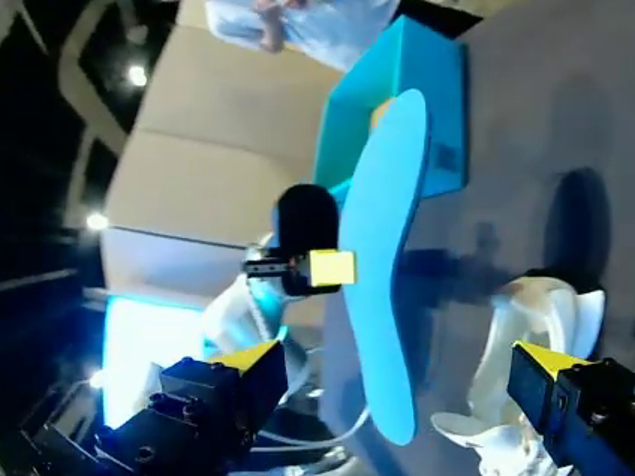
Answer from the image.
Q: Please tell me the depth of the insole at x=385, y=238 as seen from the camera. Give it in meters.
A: 0.183 m
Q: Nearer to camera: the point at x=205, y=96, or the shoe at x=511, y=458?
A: the shoe at x=511, y=458
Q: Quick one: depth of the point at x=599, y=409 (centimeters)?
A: 4.5 cm
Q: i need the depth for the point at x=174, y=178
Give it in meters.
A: 1.816 m
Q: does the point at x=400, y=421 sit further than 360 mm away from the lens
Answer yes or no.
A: no
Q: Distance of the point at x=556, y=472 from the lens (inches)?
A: 7.3 in
